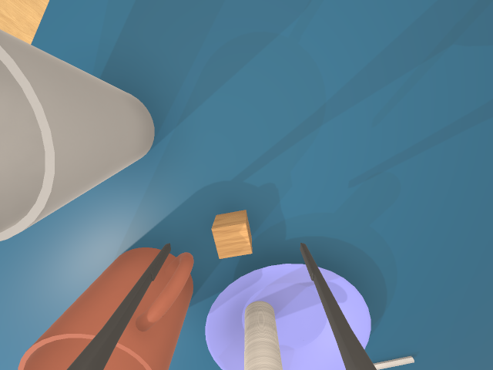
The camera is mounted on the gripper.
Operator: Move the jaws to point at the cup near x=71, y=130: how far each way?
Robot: 53mm to the left, 82mm up
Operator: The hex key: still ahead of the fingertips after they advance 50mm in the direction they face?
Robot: no
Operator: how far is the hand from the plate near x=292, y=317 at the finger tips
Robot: 123mm
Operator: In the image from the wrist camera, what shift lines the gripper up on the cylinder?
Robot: 20mm to the right, 83mm down
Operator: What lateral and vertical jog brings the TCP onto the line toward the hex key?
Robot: 166mm to the right, 167mm down
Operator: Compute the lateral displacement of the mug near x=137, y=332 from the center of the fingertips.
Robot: 57mm to the left
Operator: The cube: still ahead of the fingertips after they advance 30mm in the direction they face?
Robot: no
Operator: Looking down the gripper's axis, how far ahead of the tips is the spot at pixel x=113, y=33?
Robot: 48mm
